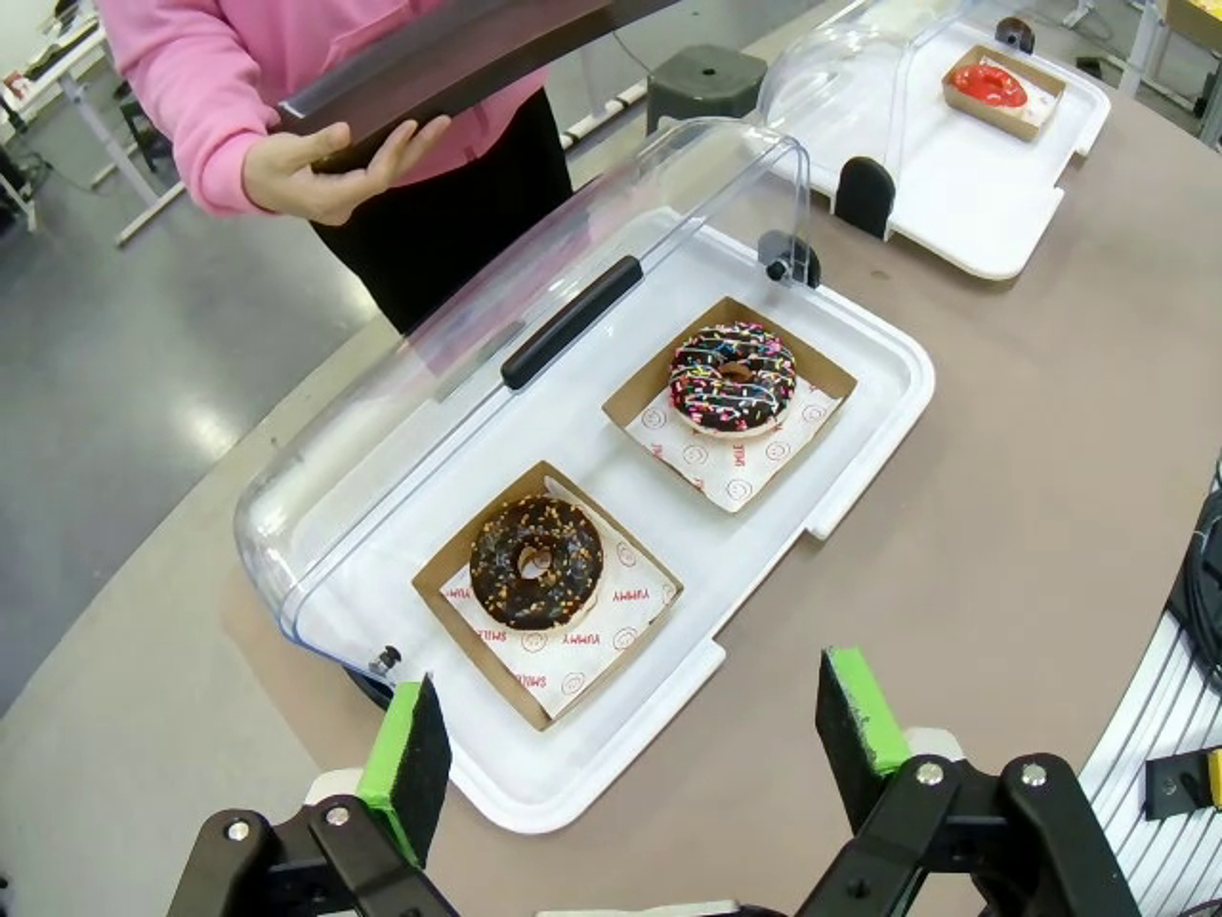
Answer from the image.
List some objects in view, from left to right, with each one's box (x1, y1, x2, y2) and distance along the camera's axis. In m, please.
clear plastic lid: [235, 120, 810, 669]; 0.329 m
white tray: [300, 227, 934, 833]; 0.414 m
chocolate donut: [470, 495, 603, 630]; 0.462 m
brown cardboard box: [603, 298, 857, 430]; 0.509 m
gray plastic stool: [647, 46, 768, 134]; 1.537 m
chocolate donut: [670, 321, 796, 437]; 0.489 m
clear plastic lid: [760, 0, 1016, 187]; 0.504 m
white tray: [785, 23, 1111, 281]; 0.583 m
brown cardboard box: [943, 46, 1067, 141]; 0.612 m
red donut: [953, 63, 1027, 109]; 0.623 m

